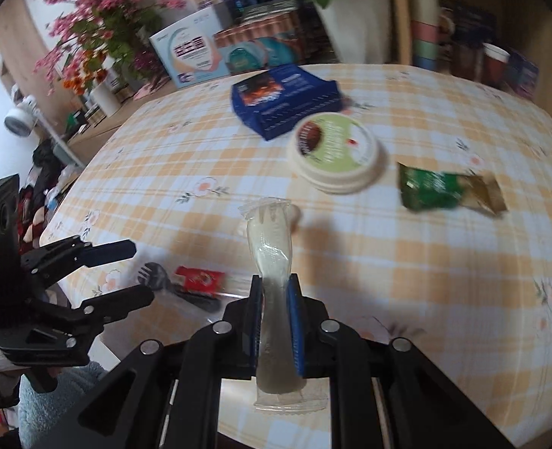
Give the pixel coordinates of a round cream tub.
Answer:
[336, 153]

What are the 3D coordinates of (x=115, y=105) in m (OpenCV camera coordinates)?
(-0.843, -0.627, 0.900)

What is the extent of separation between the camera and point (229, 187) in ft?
0.830

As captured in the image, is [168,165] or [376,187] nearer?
[376,187]

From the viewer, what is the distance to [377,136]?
9.47 inches

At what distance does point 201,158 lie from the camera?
302mm

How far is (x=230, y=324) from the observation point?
0.265ft

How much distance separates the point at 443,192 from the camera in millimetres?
161

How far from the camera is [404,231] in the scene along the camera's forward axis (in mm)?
173

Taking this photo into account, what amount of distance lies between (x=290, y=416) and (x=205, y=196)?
0.757 feet

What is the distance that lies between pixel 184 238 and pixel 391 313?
0.665ft

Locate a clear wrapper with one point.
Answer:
(272,244)

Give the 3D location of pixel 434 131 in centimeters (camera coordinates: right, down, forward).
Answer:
(19.7, -11.6, 22.5)

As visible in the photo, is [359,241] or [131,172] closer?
[359,241]

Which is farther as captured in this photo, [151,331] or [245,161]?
[245,161]

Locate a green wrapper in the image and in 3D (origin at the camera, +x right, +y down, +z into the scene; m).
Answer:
[433, 189], at (0.134, -0.030, 0.165)

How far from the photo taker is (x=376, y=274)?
16.1 centimetres

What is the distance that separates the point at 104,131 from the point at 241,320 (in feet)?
3.991

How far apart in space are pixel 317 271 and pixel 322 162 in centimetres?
9.1

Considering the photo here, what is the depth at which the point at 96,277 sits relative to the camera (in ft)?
0.776
